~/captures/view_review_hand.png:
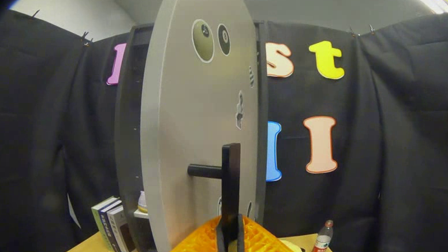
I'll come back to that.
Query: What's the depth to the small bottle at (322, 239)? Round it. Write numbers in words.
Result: Fifty-five centimetres.
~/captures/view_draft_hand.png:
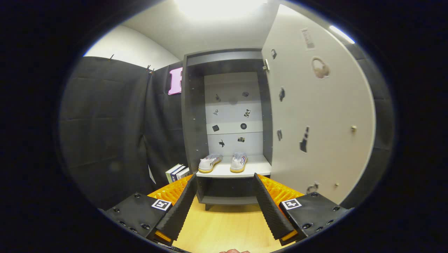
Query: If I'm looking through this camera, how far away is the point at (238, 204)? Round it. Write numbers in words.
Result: Fifty-seven centimetres.
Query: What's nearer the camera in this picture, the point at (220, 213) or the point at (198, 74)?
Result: The point at (220, 213).
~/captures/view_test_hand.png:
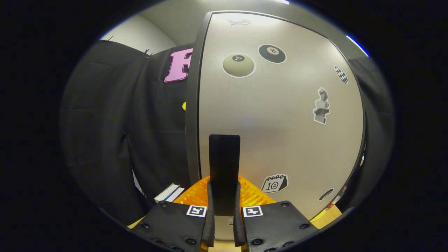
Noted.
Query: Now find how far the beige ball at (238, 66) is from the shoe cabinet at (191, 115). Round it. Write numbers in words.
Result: Ten centimetres.
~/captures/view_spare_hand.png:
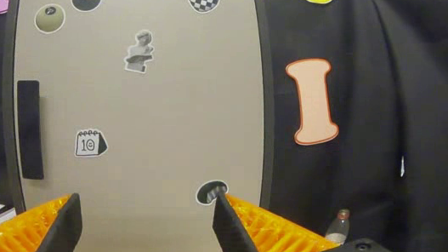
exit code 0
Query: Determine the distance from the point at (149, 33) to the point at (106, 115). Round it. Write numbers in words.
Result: Fourteen centimetres.
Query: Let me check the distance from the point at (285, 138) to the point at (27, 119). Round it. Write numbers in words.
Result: Seventy-six centimetres.
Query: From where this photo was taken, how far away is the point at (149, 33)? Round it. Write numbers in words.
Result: Thirty-four centimetres.
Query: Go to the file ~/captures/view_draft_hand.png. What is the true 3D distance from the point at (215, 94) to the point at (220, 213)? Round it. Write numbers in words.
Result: Ninety-four centimetres.
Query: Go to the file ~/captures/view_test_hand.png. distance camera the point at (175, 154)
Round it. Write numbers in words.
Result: Sixty-one centimetres.
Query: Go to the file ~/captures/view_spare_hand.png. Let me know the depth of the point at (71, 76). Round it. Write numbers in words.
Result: Thirty-one centimetres.
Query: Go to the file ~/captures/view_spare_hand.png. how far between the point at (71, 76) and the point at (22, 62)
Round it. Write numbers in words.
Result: Seven centimetres.
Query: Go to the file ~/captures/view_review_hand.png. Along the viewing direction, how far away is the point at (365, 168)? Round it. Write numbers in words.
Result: Seventy-five centimetres.
